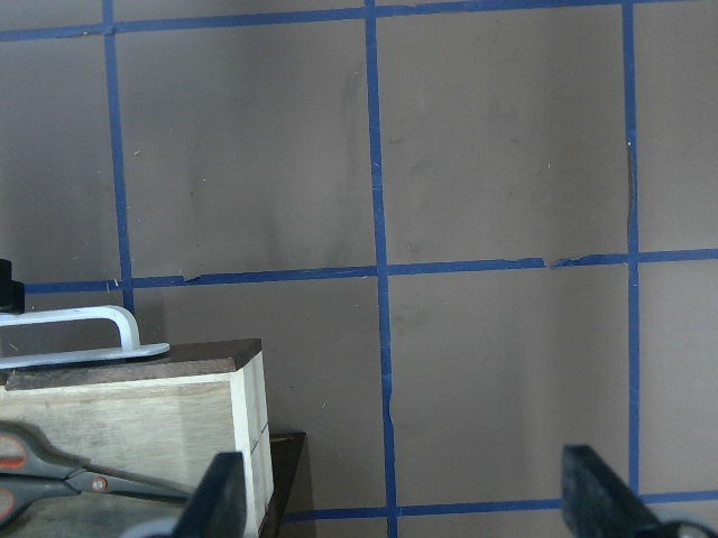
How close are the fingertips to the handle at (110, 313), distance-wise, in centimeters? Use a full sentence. From the end effector fingertips to the handle at (110, 313) it is 30.2 cm.
